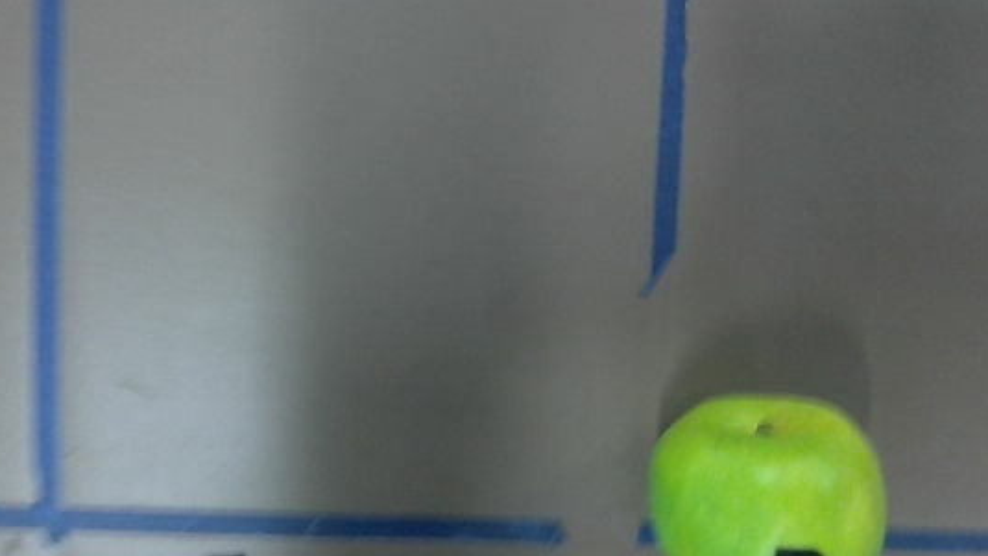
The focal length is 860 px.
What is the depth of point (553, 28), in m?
0.34
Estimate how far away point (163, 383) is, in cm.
34.1
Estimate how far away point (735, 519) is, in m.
0.29
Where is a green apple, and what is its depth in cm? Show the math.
Location: (756, 473)
Endpoints: (650, 509), (885, 509)
Size in pixels = 885 - 650 = 235 px
Real size ≈ 8.0 cm
Depth = focal length · real size / size in pixels = 860 · 8.0 / 235 = 29.3 cm
